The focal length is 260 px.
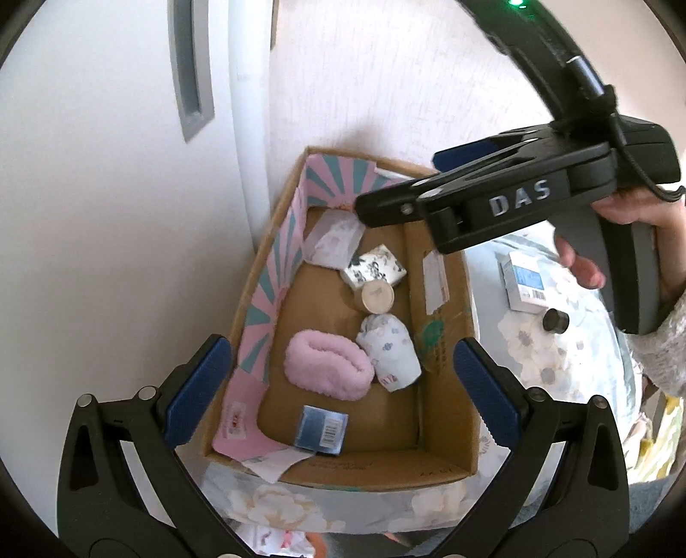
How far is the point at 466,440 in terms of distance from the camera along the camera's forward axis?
0.148 metres

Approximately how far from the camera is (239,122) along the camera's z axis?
244mm

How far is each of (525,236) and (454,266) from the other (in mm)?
254

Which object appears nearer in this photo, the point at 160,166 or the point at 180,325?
the point at 160,166

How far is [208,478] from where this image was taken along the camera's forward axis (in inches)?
7.08

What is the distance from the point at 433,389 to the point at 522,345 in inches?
7.67

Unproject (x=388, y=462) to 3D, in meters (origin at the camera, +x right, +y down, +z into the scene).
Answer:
(0.037, 0.154, 0.176)

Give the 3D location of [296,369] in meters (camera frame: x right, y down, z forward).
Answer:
(-0.044, 0.087, 0.234)

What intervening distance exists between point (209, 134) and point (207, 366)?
22.0cm

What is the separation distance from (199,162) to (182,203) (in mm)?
41

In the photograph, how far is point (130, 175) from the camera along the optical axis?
0.123m

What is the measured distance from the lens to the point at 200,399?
0.077 m

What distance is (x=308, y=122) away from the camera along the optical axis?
11.35 inches

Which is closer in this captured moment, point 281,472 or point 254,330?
point 281,472

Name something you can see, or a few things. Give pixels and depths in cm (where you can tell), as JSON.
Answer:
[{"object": "black-and-white box", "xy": [375, 266], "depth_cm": 31.8}, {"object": "clear plastic case", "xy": [335, 243]}, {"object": "open cardboard box", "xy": [446, 464], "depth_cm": 15.6}, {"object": "floral cloth", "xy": [553, 356], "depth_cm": 30.2}, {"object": "round beige jar", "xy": [377, 296], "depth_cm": 26.8}, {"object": "blue barcoded box", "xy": [322, 429]}]

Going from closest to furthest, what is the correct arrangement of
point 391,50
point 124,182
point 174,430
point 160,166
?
point 174,430, point 124,182, point 160,166, point 391,50

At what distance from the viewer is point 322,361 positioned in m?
0.227

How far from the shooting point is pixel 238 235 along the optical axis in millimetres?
333
